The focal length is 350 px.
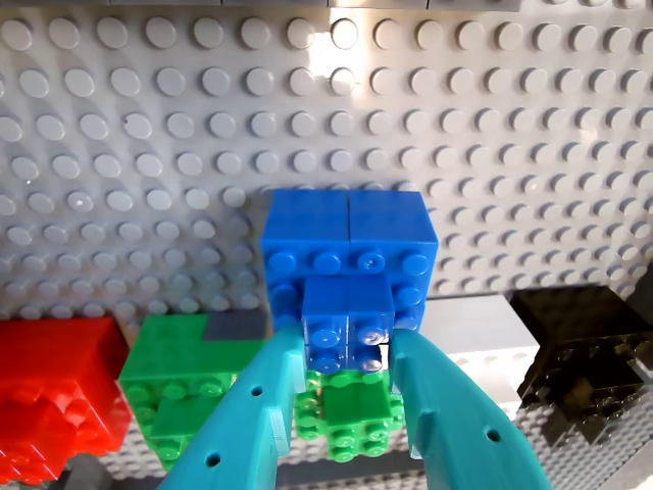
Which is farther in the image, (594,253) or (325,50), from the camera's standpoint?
(594,253)

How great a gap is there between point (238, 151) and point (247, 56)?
1.7cm

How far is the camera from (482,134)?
0.246ft

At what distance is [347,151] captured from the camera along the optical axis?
0.074m

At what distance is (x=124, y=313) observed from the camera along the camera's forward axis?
89 mm

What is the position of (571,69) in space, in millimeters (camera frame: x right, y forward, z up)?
(46, 69, 33)

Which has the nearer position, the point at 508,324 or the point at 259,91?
the point at 259,91

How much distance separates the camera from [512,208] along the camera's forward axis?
3.40 inches

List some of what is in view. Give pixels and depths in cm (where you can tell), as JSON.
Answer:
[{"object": "larger blue block", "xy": [354, 248], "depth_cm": 6.0}, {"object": "blue brick", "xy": [354, 325]}, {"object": "green brick", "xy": [172, 392], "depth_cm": 7.7}]

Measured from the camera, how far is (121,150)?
0.225 feet

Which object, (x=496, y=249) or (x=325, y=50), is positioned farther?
(x=496, y=249)

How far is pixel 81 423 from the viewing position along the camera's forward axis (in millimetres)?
81

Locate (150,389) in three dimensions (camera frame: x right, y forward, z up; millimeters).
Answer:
(-40, 78, -32)

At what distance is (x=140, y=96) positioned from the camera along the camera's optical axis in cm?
6.4

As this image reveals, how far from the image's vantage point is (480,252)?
3.68 inches

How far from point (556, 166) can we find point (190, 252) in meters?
0.086

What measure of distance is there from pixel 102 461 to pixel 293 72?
0.503 ft

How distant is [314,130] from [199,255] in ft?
0.128
